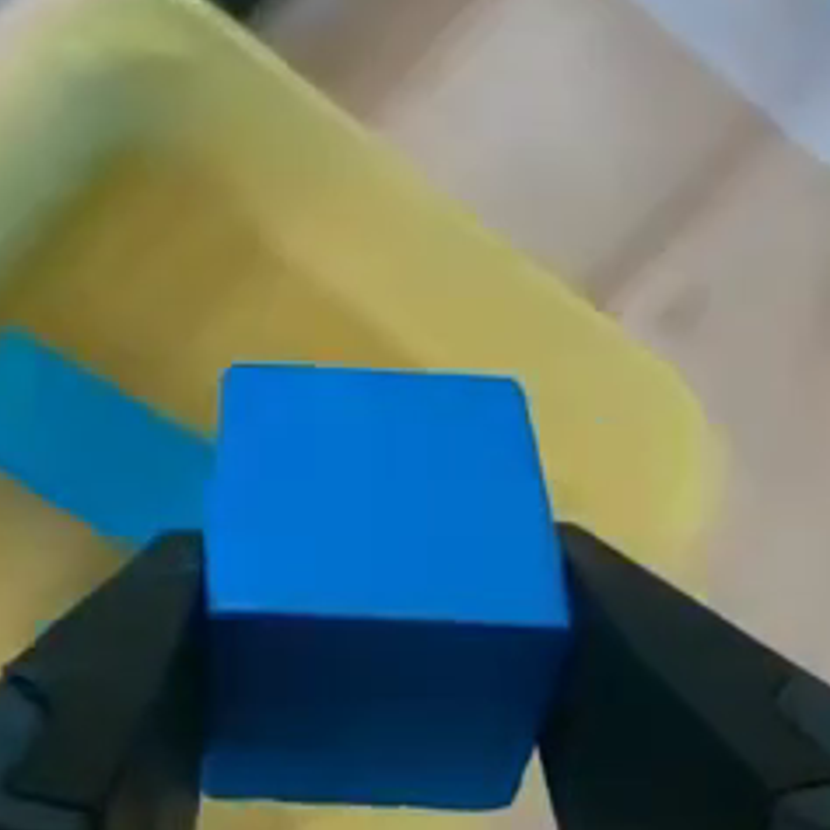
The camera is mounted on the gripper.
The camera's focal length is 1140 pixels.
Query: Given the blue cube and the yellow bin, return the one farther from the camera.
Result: The yellow bin.
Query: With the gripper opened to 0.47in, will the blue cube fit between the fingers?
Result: No.
